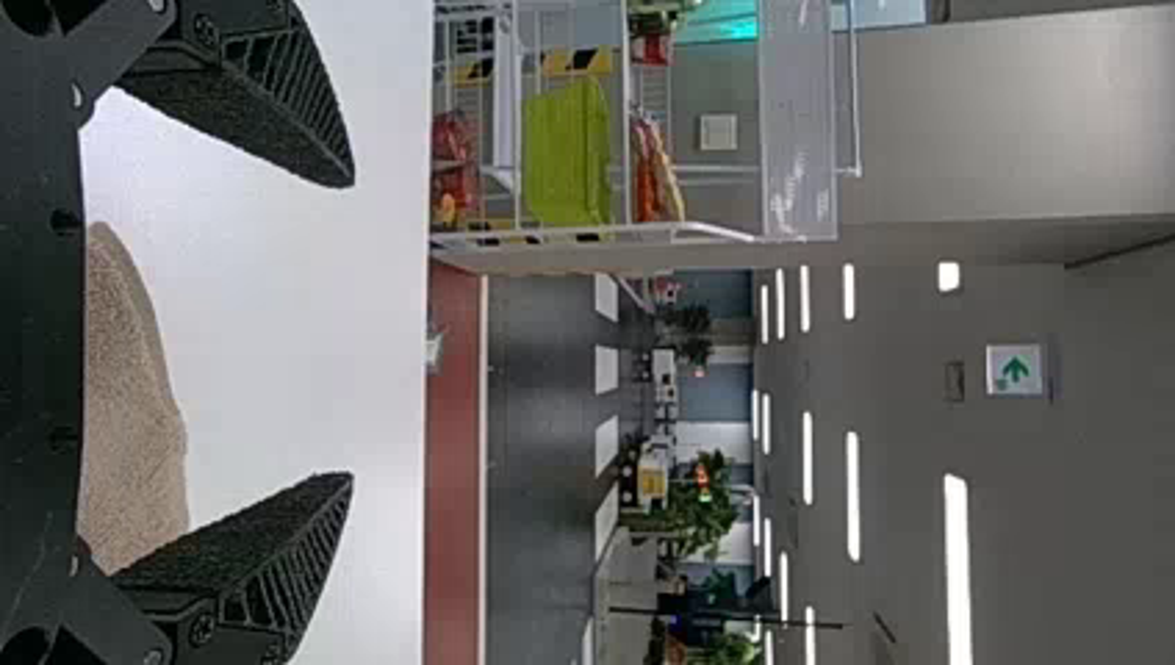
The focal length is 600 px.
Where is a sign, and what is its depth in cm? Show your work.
Position in the image: (1012, 358)
Edges: (987, 369), (1043, 369)
Size in pixels = 1043 − 987 = 56 px
Physical size ≈ 24.1 cm
Depth = focal length × physical size ÷ size in pixels = 600 × 24.1 ÷ 56 = 258.2 cm
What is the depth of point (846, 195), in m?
2.011
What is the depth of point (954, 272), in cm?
371.8
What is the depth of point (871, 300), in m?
5.546
